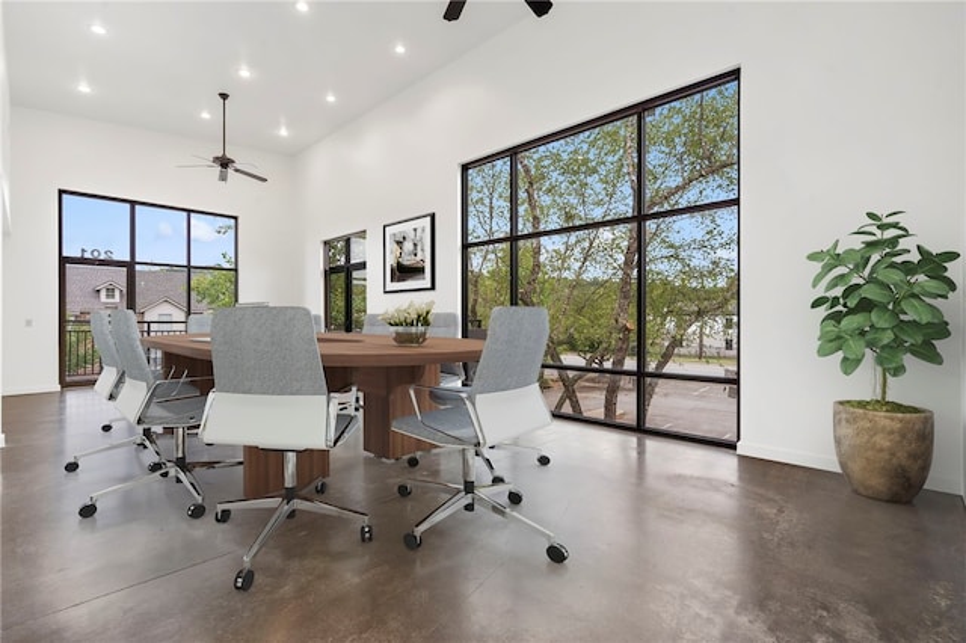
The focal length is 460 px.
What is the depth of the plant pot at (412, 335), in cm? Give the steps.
Endpoints: (392, 335), (427, 335)
Actual size ≈ 19.2 cm
Size in pixels = 427 - 392 = 35 px
Depth = focal length * actual size / size in pixels = 460 * 19.2 / 35 = 252.3 cm
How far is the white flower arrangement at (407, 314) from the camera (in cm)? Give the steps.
Endpoints: (381, 315), (432, 314)
Actual size ≈ 28.3 cm
Size in pixels = sqrt((432 - 381)^2 + (315 - 314)^2) = 51 px
Depth = focal length * actual size / size in pixels = 460 * 28.3 / 51 = 255.3 cm
